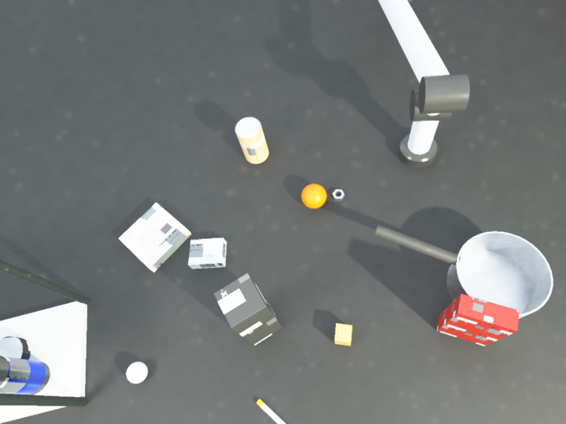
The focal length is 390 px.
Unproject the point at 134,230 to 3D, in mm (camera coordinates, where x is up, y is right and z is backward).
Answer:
(-46, -377, -982)

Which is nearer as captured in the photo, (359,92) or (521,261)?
(521,261)

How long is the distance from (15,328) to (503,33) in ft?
5.05

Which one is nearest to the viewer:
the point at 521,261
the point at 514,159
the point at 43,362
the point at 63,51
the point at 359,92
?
the point at 521,261

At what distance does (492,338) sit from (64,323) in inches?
36.34

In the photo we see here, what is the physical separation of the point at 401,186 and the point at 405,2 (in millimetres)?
423

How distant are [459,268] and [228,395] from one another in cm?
56.5

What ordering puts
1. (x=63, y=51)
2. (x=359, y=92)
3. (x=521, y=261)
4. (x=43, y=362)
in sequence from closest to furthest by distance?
(x=521, y=261), (x=43, y=362), (x=359, y=92), (x=63, y=51)

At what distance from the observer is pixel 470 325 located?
2.251ft

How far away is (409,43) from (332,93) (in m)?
0.35

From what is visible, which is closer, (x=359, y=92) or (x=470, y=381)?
(x=470, y=381)

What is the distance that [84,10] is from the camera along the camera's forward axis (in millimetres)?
1503

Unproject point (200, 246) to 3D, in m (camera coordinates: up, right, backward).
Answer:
(-0.085, -0.199, -0.933)

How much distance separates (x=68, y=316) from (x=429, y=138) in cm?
95.1

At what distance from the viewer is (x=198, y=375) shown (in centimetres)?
82.7

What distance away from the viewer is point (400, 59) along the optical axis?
1.16 metres

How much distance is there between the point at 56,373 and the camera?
855 millimetres

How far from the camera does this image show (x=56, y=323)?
35.79 inches

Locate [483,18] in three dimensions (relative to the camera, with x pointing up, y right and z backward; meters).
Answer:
(0.594, 0.616, -1.184)

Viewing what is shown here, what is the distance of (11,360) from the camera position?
0.77 meters

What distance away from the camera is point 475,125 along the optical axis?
101.4cm

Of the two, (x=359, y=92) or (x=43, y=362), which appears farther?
(x=359, y=92)

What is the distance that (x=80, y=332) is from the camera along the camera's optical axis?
89.1cm
